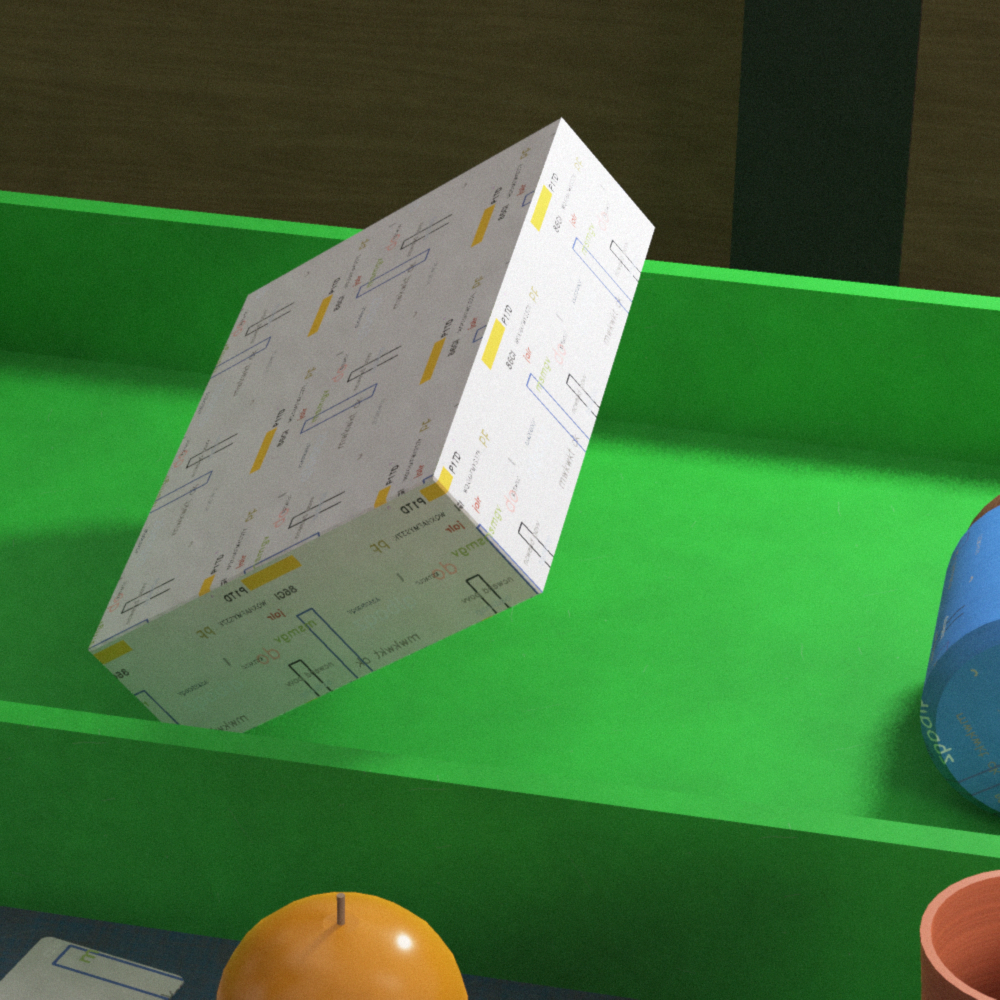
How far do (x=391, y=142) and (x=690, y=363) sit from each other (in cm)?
228.6

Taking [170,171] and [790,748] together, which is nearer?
[790,748]

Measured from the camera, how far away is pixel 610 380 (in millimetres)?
1427

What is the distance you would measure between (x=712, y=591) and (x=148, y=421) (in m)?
0.270

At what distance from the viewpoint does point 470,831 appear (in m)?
1.075

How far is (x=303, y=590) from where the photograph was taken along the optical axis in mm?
1127

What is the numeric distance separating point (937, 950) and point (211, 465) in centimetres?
37.2

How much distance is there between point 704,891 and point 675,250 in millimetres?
2646

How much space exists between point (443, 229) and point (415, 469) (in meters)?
0.167

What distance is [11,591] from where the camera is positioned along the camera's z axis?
130.4 cm

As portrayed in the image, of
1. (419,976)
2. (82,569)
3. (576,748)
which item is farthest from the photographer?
(82,569)

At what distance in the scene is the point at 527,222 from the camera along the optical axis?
3.904 feet

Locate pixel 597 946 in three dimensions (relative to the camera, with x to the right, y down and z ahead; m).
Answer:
(0.032, 0.145, 1.086)

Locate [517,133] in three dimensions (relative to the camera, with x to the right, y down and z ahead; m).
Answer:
(0.019, -0.399, 3.640)

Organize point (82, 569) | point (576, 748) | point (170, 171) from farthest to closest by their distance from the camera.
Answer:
point (170, 171) → point (82, 569) → point (576, 748)

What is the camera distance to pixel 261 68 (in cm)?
364.8

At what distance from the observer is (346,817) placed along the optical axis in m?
1.082

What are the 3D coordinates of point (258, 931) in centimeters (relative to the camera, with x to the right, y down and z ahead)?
(-7.3, 13.1, 101.6)

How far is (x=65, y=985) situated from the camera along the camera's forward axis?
109.2 cm

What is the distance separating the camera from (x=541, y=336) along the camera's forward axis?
3.830 ft

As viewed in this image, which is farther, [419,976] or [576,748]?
[576,748]

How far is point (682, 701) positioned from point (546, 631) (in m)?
0.069
